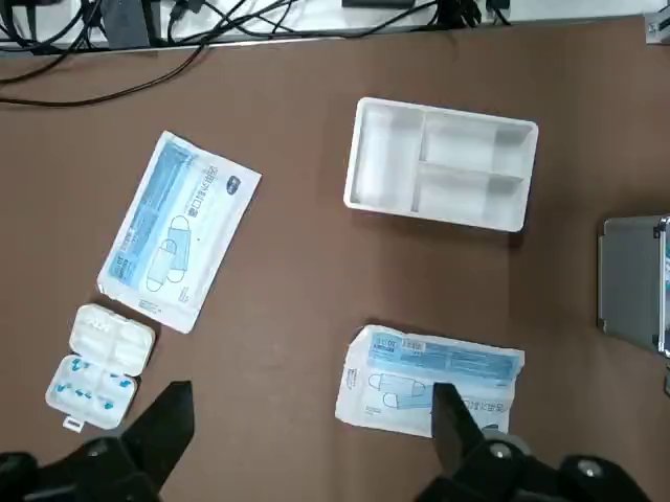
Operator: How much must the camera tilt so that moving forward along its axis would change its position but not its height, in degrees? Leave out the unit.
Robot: 88
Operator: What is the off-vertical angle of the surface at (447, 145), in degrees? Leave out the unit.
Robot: 89
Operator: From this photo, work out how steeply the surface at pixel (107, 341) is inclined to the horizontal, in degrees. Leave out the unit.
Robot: 3
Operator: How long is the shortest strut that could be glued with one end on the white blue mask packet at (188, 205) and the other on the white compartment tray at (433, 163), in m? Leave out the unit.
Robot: 0.12
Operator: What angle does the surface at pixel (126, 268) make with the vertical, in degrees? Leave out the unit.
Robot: 87
